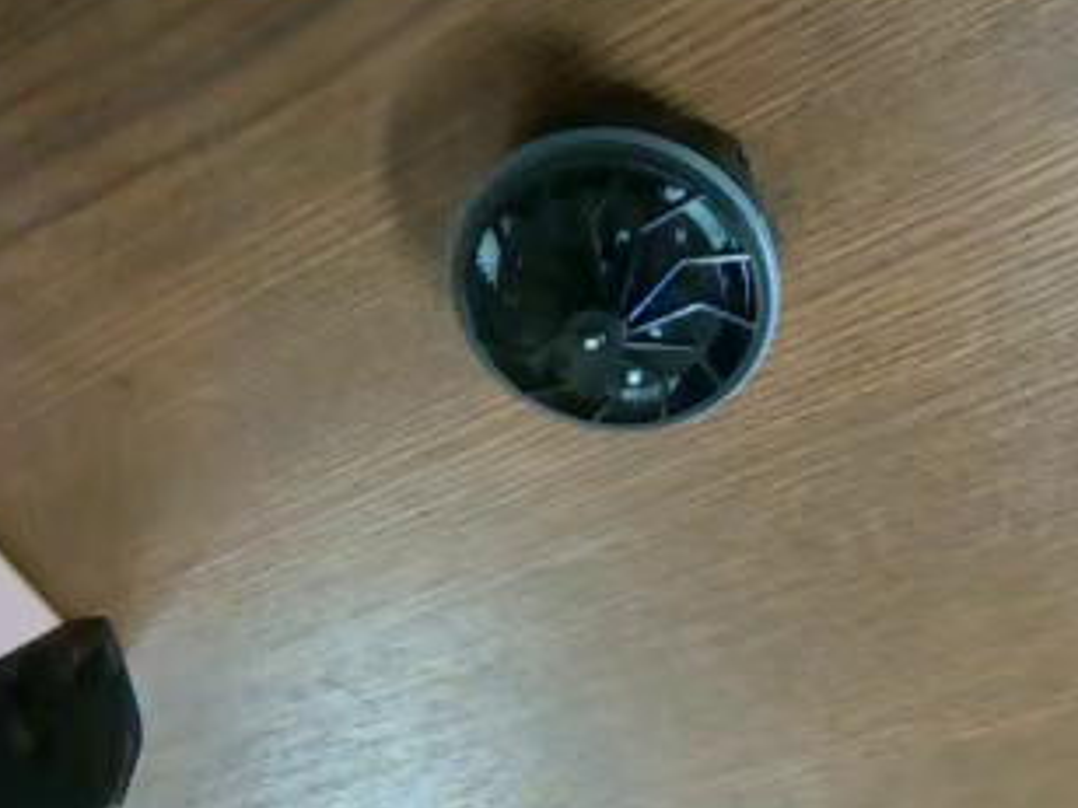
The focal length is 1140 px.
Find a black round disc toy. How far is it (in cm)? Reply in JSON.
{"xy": [614, 271], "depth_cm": 17.3}
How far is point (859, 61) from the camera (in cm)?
18.1
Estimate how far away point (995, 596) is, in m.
0.223
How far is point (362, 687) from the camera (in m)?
0.255
